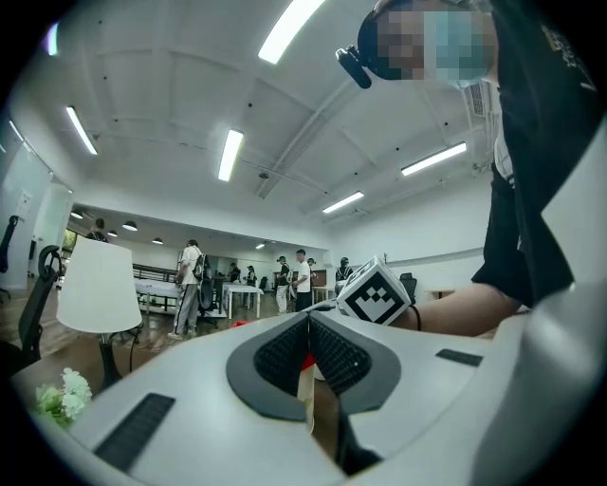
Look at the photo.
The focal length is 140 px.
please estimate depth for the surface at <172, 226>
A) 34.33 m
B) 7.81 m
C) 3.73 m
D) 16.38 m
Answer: C
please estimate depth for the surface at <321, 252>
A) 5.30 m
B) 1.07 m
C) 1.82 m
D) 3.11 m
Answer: A
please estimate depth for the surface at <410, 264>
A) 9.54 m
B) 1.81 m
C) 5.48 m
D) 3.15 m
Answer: D
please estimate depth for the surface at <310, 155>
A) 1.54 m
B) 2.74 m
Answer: B
